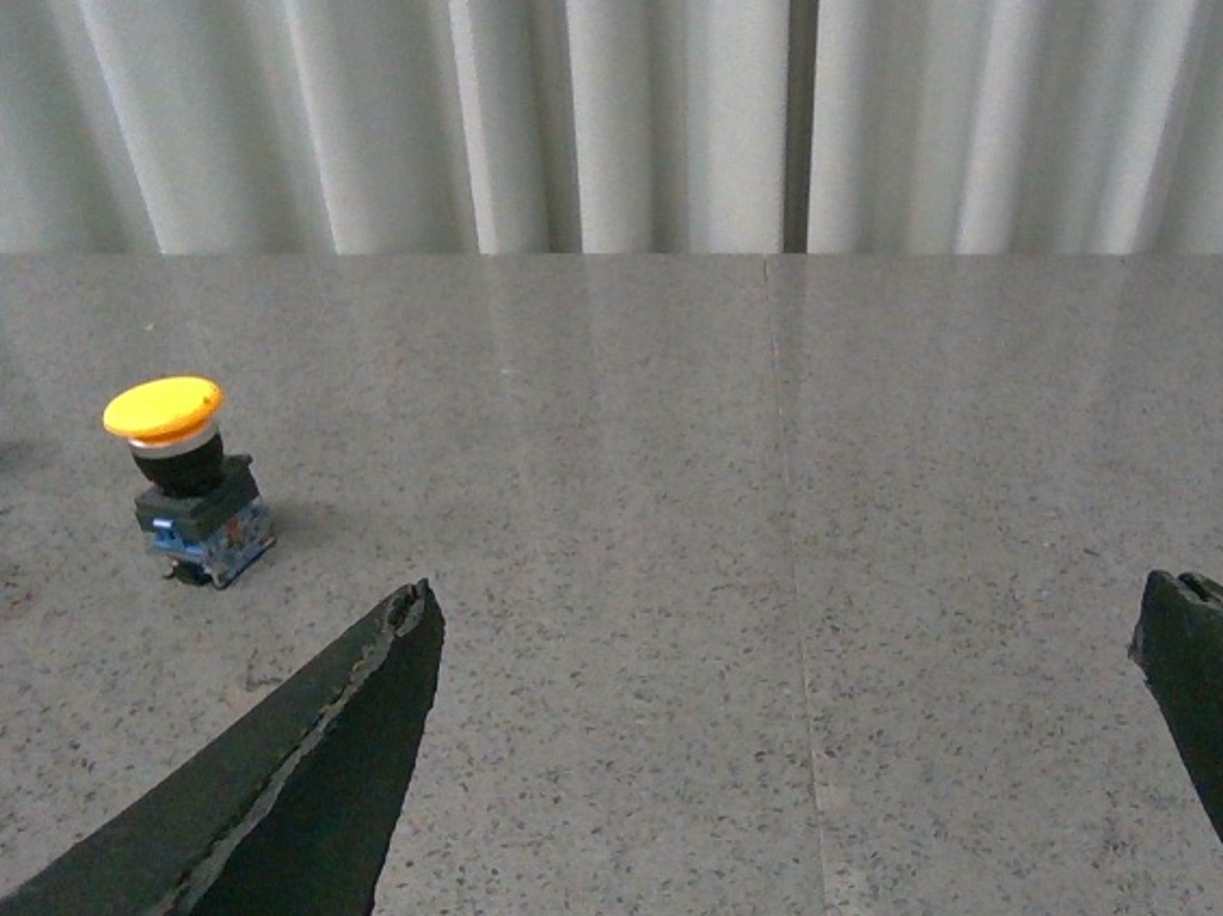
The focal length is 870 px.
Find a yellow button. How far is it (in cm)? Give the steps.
Location: (165, 410)
Opposite edges: (107, 410), (217, 410)
Apparent size = 217 - 107 = 110 px
Physical size ≈ 3.9 cm
Depth = focal length · physical size / apparent size = 870 · 3.9 / 110 = 30.8 cm
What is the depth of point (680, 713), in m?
0.287
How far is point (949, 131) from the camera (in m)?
0.656
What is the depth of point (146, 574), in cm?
34.7
